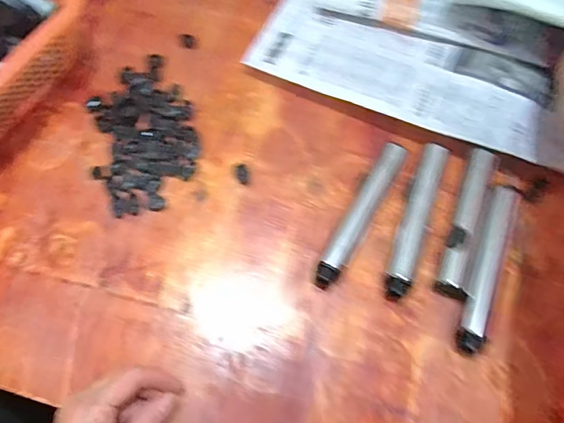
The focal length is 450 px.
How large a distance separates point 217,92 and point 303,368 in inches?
11.43

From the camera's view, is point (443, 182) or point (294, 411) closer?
point (294, 411)

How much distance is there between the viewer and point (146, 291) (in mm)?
400

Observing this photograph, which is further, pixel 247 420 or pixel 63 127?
pixel 63 127

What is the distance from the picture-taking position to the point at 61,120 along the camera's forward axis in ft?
1.49

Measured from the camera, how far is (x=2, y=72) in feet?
1.23

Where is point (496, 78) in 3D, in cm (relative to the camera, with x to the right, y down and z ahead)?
(22.3, -14.1, 51.1)

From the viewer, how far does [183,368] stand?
37.6 cm

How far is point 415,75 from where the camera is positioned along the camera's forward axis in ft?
1.60

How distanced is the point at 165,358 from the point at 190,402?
0.04 meters

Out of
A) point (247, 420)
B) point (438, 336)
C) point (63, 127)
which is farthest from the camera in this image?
point (63, 127)

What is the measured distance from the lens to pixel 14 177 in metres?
0.43

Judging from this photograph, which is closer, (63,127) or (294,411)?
(294,411)

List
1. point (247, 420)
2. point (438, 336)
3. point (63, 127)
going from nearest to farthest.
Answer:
point (247, 420)
point (438, 336)
point (63, 127)

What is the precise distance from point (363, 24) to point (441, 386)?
0.39 meters

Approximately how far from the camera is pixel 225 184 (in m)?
0.44

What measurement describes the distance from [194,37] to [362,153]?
0.759ft

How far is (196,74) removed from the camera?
490 mm

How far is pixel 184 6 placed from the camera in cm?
52.5

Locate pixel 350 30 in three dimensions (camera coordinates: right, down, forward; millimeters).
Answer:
(73, -203, 518)

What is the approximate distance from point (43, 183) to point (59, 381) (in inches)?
7.57

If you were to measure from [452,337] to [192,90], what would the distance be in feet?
1.14

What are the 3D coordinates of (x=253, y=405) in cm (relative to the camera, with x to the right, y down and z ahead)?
(-2.6, 15.9, 37.2)
